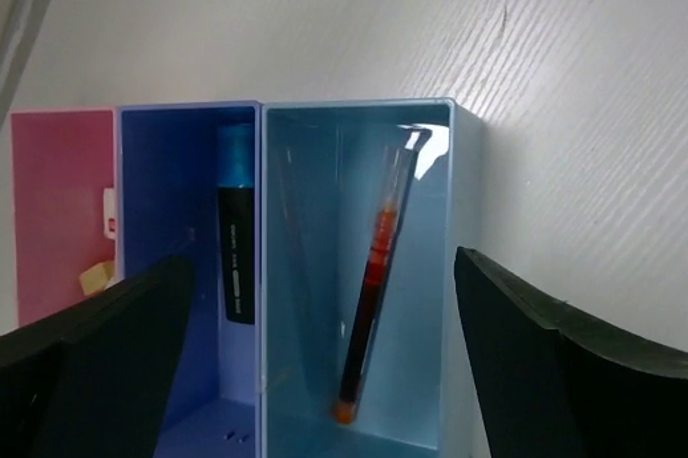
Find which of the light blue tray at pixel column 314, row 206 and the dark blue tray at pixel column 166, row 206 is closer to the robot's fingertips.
the light blue tray
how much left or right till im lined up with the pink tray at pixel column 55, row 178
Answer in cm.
left by 14.4 cm
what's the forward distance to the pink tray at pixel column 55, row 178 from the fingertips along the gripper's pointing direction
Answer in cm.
10.2 cm
